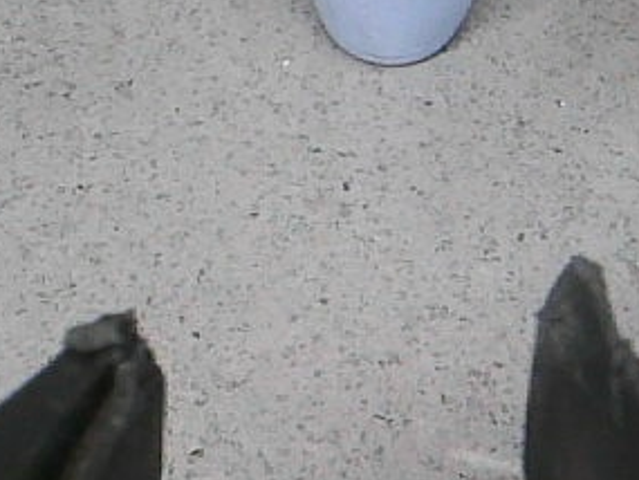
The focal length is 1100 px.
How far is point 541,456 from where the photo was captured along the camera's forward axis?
116mm

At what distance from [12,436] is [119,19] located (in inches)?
13.72

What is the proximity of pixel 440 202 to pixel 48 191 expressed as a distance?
13.4 cm

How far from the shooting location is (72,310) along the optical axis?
0.358 metres

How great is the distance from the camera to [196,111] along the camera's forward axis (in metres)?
0.397

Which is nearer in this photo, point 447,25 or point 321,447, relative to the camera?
point 321,447

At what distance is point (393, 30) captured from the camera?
37.9 centimetres

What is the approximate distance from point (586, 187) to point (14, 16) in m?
0.224

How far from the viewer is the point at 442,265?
14.32 inches

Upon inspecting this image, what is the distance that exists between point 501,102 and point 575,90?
1.12 inches

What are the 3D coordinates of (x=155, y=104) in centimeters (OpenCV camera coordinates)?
(-5.9, -4.9, 39.9)

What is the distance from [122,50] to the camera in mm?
412

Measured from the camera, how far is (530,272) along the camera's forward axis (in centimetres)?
36.2

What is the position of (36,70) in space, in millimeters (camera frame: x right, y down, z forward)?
(-104, -63, 407)

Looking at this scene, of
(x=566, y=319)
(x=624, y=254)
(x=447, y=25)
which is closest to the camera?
(x=566, y=319)

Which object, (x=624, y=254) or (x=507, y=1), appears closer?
(x=624, y=254)

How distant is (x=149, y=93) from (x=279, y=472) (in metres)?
0.149

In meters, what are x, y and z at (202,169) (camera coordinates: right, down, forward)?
(-0.041, -0.025, 0.384)

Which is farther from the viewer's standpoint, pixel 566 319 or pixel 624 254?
pixel 624 254

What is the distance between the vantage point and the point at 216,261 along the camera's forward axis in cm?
36.6

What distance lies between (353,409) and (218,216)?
0.082 meters

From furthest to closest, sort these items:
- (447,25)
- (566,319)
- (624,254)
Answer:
(447,25)
(624,254)
(566,319)

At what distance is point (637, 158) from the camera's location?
383 millimetres
